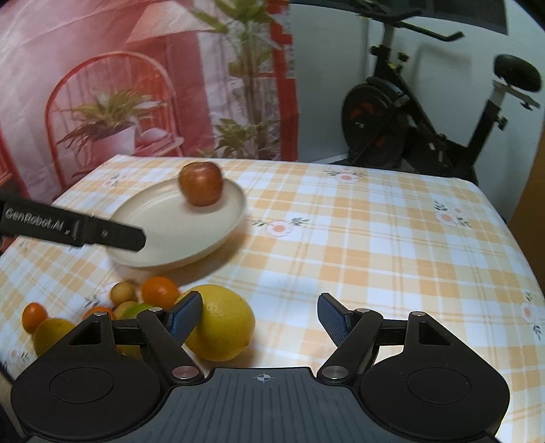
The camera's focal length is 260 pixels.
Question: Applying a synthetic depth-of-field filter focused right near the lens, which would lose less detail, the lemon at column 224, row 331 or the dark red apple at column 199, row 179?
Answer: The lemon.

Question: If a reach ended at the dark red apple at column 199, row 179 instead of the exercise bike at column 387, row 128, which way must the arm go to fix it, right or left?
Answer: Right.

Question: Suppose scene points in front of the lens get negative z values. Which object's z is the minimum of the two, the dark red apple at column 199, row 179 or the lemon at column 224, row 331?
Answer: The dark red apple.

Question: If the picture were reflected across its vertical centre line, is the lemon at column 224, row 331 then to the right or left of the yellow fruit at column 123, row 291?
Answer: Left.

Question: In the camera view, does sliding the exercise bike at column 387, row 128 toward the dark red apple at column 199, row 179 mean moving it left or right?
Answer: Left.

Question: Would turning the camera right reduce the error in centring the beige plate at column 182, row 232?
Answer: No.

